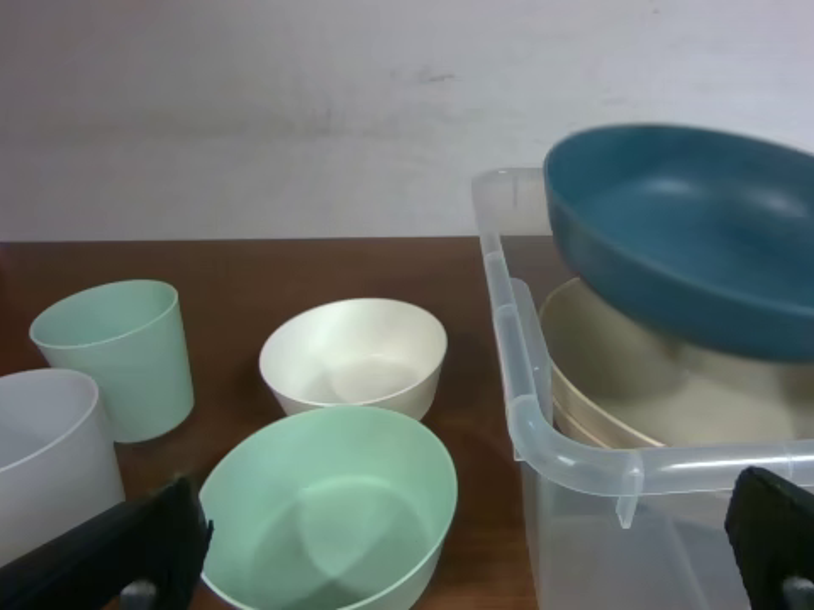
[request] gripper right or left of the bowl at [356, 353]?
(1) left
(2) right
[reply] (2)
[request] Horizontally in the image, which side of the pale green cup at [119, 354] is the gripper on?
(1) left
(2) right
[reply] (2)
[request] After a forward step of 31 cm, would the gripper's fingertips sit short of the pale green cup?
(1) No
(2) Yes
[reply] (1)
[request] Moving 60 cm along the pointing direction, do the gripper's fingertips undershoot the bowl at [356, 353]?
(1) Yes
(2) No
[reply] (2)
